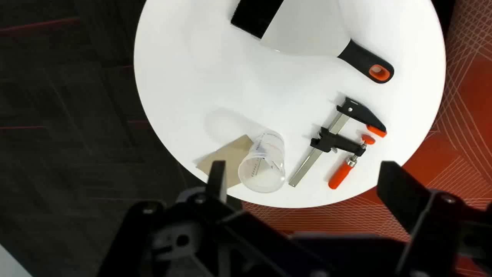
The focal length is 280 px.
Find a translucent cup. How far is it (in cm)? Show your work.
Pixel: (260, 169)
Endpoints: (260, 134), (262, 191)
Size in the image = sqrt((262 - 260)**2 + (191 - 134)**2) = 57 px
Real size ~ 12.2 cm
Distance from the camera = focal length * real size / size in the image = 280 * 12.2 / 57 = 59.9 cm
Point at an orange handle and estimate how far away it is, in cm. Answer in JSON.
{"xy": [344, 169], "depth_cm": 62.5}
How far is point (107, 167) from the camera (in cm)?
184.5
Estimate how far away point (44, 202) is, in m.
2.217
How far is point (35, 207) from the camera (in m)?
2.285
